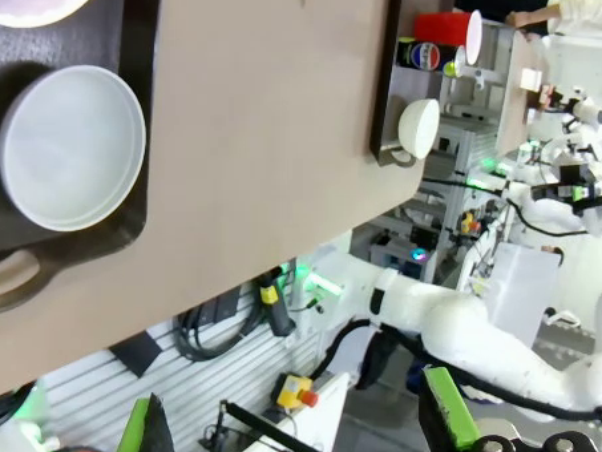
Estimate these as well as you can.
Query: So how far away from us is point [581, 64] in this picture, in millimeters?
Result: Approx. 2981 mm
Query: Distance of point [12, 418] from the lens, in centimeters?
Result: Approx. 44.1 cm
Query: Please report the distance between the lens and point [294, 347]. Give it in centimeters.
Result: Approx. 107.4 cm
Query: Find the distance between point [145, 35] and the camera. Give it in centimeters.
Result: Approx. 34.0 cm
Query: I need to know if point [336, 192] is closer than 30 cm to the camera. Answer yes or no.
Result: No
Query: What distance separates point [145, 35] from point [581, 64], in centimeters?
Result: Approx. 358.3 cm
